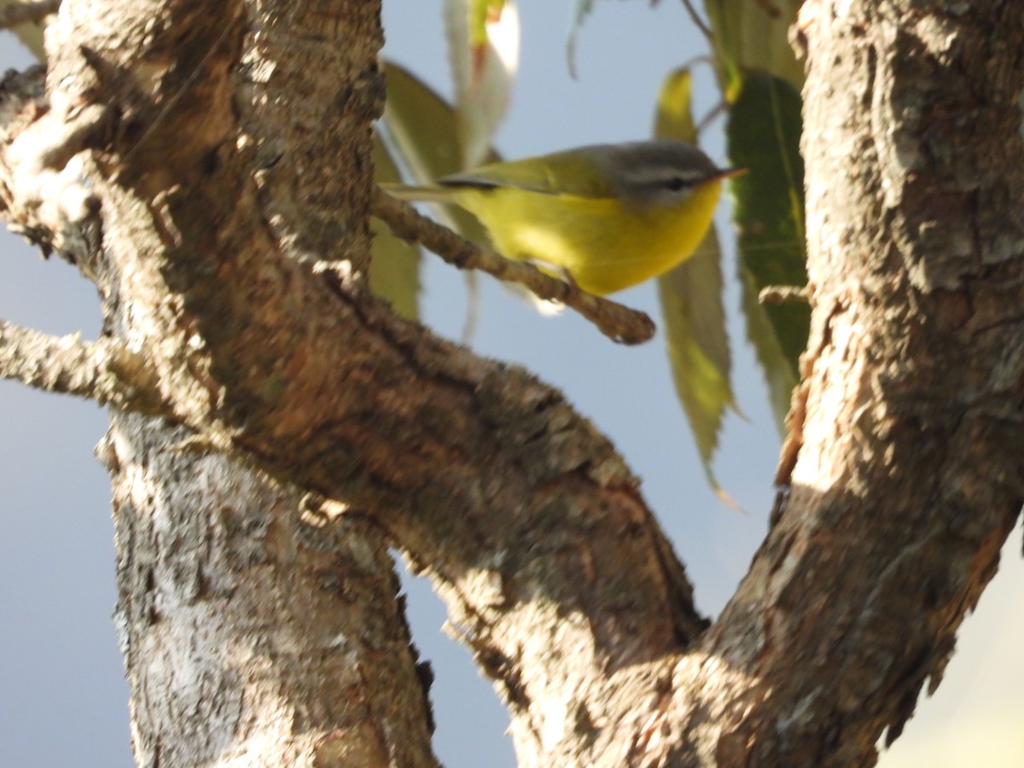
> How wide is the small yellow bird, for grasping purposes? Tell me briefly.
Probably around 1.7 inches.
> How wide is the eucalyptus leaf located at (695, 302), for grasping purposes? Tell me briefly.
Probably around 0.7 inches.
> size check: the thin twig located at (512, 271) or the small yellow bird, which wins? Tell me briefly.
I think the small yellow bird.
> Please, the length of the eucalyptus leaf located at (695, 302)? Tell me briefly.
Best guess, 4.8 inches.
